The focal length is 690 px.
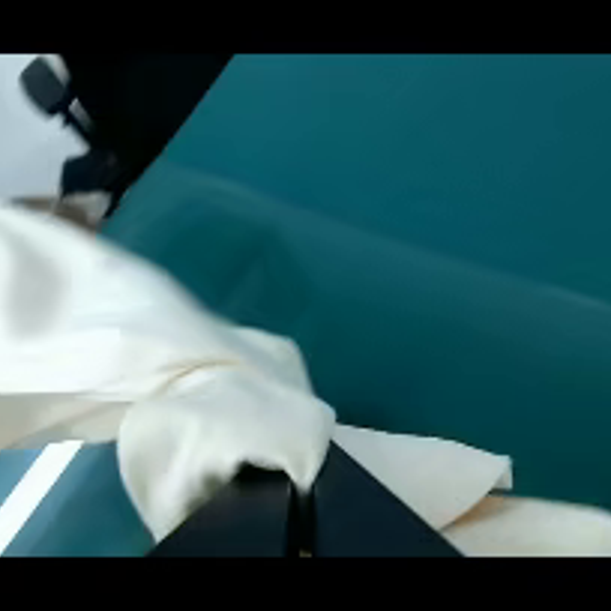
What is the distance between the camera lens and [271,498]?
124mm

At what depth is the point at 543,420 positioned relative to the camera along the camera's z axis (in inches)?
21.76

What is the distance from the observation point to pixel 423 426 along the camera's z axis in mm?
590

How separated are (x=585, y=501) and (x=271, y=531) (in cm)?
46.0

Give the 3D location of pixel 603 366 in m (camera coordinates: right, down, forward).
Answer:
(0.235, 0.049, 0.556)

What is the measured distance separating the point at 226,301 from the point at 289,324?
0.091 m

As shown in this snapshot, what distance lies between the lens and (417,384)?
2.009 ft

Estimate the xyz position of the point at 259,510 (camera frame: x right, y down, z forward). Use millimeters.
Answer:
(-8, 36, 119)

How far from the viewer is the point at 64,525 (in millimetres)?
616

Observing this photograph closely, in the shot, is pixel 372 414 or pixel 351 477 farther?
pixel 372 414

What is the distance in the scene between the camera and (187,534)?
10.9 centimetres

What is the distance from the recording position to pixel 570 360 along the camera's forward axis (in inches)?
22.42

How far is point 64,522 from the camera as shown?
61.7 centimetres

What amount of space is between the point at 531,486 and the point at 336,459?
0.432 m

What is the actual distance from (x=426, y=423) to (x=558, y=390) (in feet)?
0.355

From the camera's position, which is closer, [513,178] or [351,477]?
[351,477]

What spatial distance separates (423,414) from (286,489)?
1.579ft

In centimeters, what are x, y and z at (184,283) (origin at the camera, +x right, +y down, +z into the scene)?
(-14.2, -2.6, 79.7)

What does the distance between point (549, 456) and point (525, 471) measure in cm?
2.1

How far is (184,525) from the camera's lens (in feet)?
0.369
